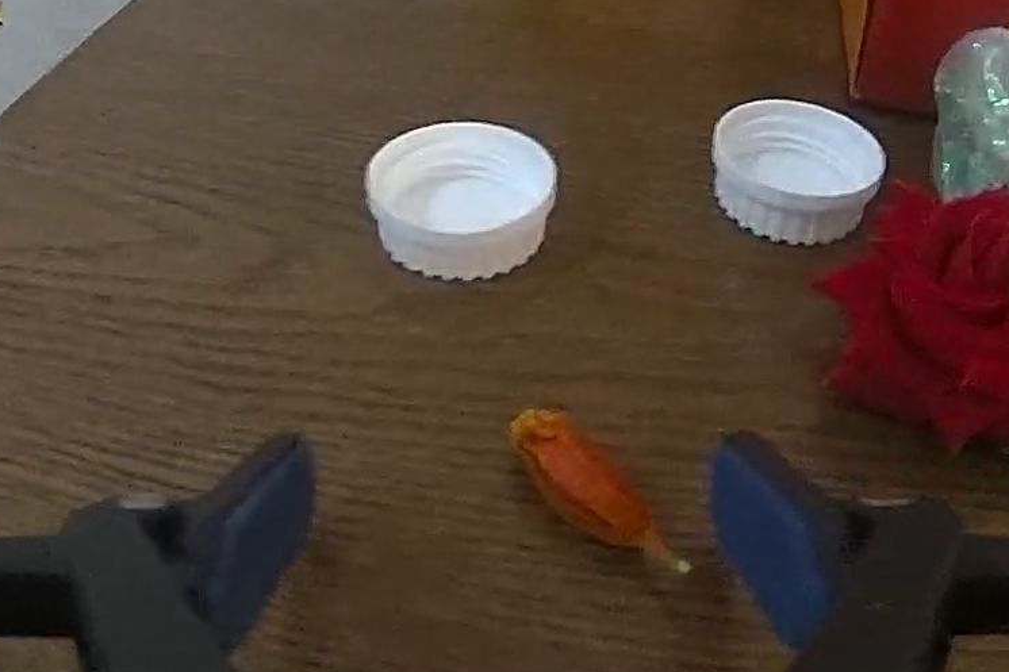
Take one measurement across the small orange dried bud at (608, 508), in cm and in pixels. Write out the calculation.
Physical size ≈ 4.0 cm
Edge pixels: (515, 415), (674, 574)
Size in the image = sqrt((674 - 515)^2 + (574 - 415)^2) = 225 px
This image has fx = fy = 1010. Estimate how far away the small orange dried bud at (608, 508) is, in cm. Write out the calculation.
Distance = focal length * physical size / size in the image = 1010 * 4.0 / 225 = 18.0 cm
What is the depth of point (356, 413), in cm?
19.1
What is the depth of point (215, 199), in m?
0.244
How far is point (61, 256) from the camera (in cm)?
22.5
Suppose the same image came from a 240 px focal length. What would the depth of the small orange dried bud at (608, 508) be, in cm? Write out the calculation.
Distance = focal length * physical size / size in the image = 240 * 4.0 / 225 = 4.3 cm
